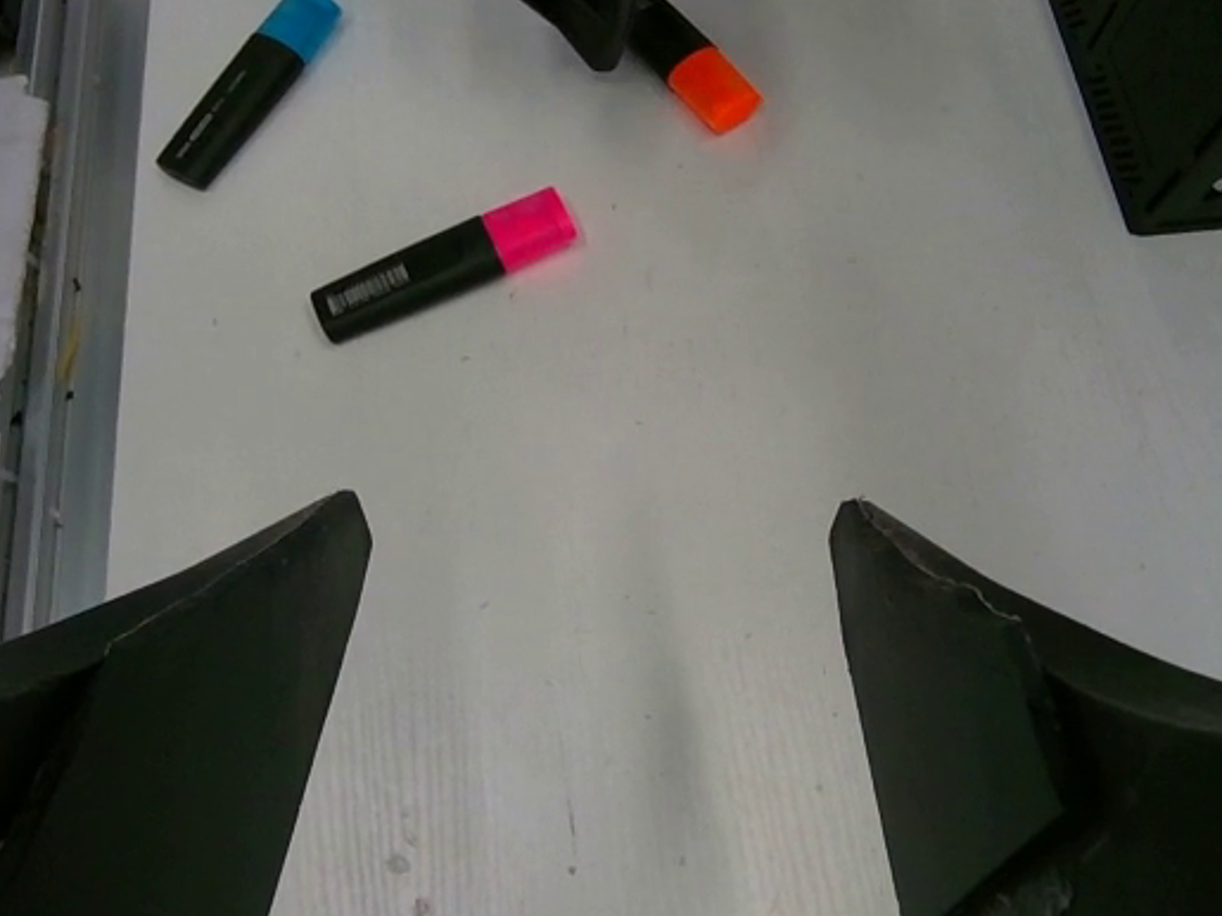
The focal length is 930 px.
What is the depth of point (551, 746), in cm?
30.5
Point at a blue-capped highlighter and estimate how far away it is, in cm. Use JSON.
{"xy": [274, 55], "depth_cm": 39.7}
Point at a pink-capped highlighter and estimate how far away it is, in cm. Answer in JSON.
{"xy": [501, 240], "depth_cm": 35.9}
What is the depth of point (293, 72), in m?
0.40
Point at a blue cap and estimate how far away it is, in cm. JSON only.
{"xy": [307, 15], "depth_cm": 40.5}
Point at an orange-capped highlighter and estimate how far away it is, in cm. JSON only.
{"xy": [670, 43], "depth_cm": 39.5}
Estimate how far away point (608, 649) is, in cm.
31.7
